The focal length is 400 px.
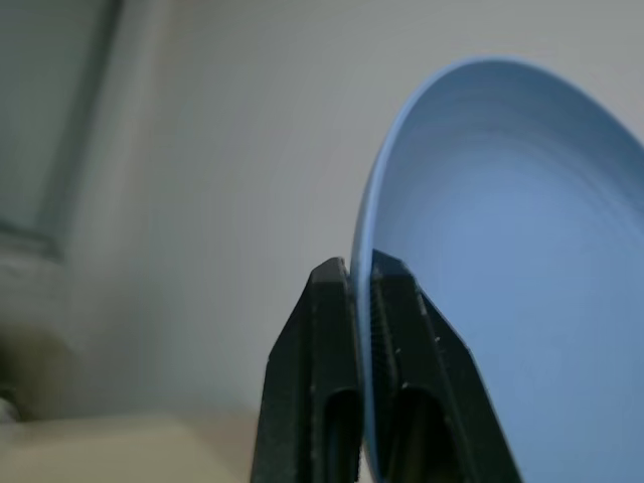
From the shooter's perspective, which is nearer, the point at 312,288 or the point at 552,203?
the point at 312,288

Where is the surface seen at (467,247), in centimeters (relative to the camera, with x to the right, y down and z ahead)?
(5.0, 0.2, 13.0)

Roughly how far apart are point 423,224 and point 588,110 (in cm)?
9.8

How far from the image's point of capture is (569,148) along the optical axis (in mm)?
164

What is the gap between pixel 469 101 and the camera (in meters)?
0.134

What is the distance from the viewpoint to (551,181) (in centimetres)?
16.0

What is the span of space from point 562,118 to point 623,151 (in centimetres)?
3.4

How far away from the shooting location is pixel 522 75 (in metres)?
0.142

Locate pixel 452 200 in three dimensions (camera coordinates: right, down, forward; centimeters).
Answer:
(4.5, -1.3, 13.2)

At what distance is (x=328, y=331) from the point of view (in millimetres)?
66

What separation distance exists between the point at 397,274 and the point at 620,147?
151 mm

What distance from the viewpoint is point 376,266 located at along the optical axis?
0.262ft

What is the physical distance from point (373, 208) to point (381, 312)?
0.025m

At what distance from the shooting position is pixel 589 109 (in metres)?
0.159

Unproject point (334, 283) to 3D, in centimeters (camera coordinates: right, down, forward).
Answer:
(0.3, 0.8, 7.5)

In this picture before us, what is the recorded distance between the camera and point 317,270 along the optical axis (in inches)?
3.15

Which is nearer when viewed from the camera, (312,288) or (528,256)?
(312,288)

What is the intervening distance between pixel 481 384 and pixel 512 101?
0.399ft

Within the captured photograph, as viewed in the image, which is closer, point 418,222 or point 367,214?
point 367,214

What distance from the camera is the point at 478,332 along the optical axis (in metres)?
0.122
